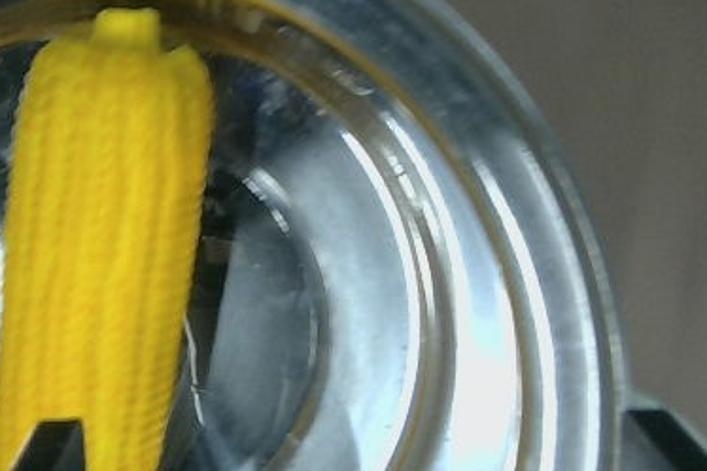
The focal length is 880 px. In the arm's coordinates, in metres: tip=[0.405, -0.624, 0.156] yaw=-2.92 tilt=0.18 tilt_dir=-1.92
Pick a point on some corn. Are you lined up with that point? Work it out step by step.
Corn: at (112, 133)
Going straight down, the gripper lands at: (285, 314)
Offset right in the image ≈ -0.048 m
Offset up in the image ≈ 0.058 m
Image right, in the arm's axes = (cos(yaw), sin(yaw)) = (cos(-2.92), sin(-2.92)) = (-0.976, -0.220)
Image up, in the arm's axes = (-sin(yaw), cos(yaw)) = (0.220, -0.976)
Move = offset right × image right + offset up × image up = -0.048 × (-0.976, -0.220) + 0.058 × (0.220, -0.976) = (0.060, -0.046) m
New position = tip + move = (0.405, -0.624) + (0.060, -0.046) = (0.465, -0.670) m
Length of the move = √(0.060² + (-0.046)²) = 0.076 m
Lined up (within 0.02 m)? 0.076 ≥ 0.02, so no
